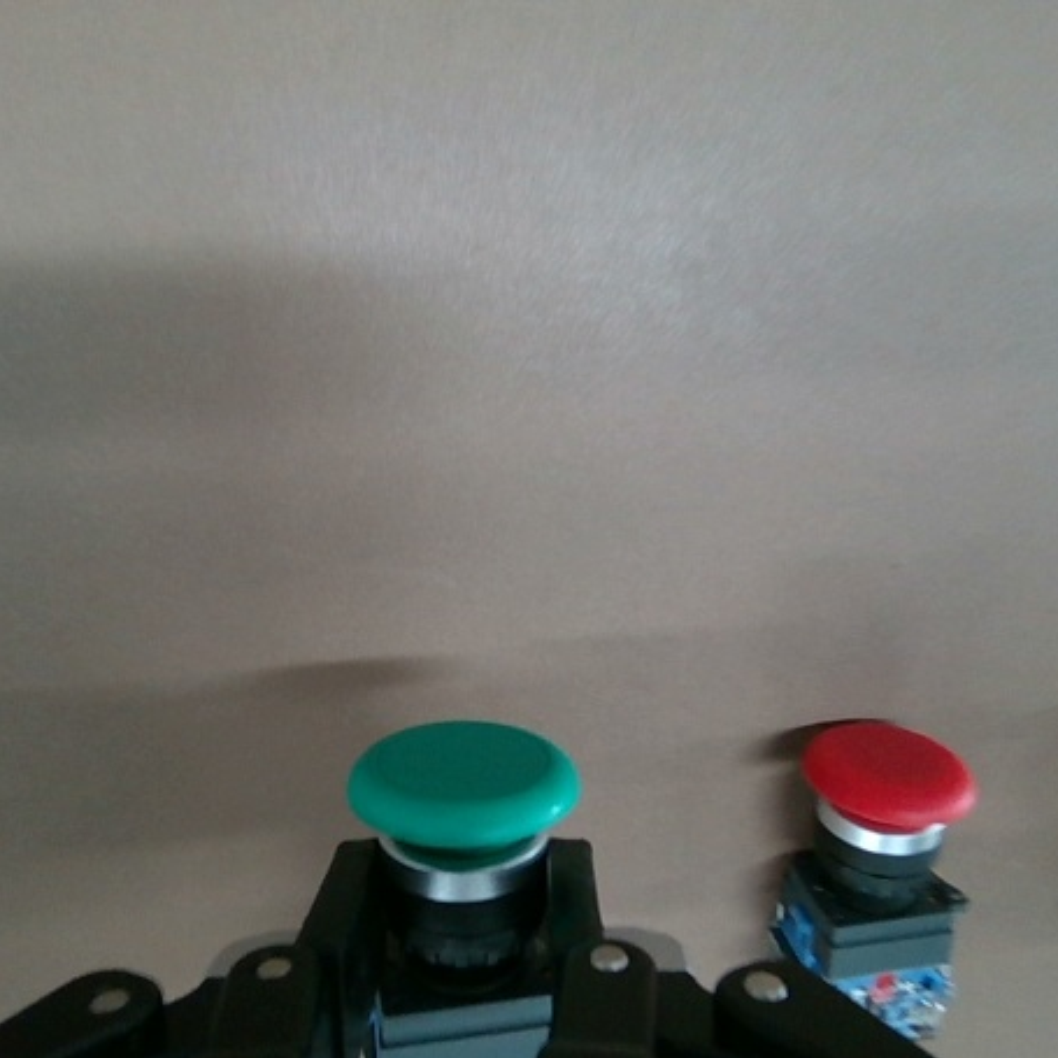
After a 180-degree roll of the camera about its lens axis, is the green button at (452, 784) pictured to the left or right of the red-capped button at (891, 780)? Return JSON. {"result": "right"}
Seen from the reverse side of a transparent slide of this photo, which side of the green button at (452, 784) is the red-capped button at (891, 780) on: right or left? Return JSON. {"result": "left"}
